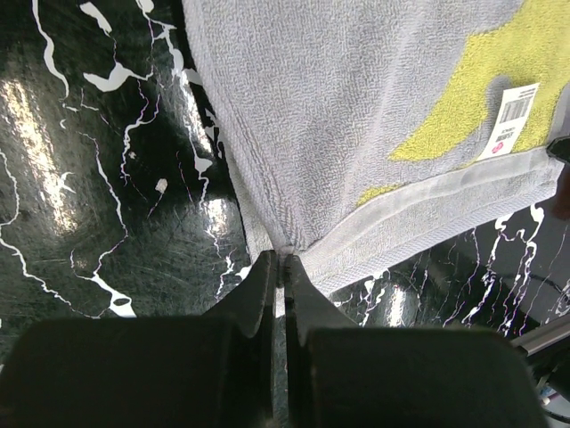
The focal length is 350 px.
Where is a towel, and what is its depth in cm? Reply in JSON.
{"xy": [357, 107], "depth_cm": 17.0}
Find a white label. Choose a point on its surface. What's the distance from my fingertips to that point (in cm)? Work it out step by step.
Where the fingertips would meet: pixel (281, 262), depth ≈ 14.9 cm
White label: pixel (517, 100), depth ≈ 21.3 cm
Forward = object depth − fingertip depth = 21.3 − 14.9 = 6.4 cm
Right of the fingertips ≈ 14.5 cm
Down from the fingertips ≈ -9.2 cm
Straight-line distance = √(forward² + right² + down²) = √(6.4² + 14.5² + (-9.2)²) = 18.3 cm
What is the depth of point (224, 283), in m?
0.197
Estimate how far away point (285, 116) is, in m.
0.160
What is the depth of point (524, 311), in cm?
37.6
